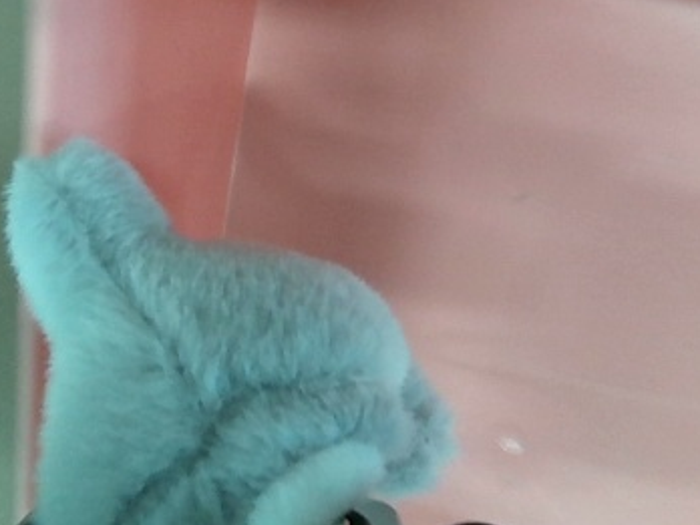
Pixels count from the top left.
The surface at x=5, y=437 and the pink bin at x=598, y=218 sit about 0.259 m from each other.
Measured from the camera, the closer of the surface at x=401, y=389 and the pink bin at x=598, y=218 is the surface at x=401, y=389.
Measured from the camera, the surface at x=298, y=399 is 0.119 m away.
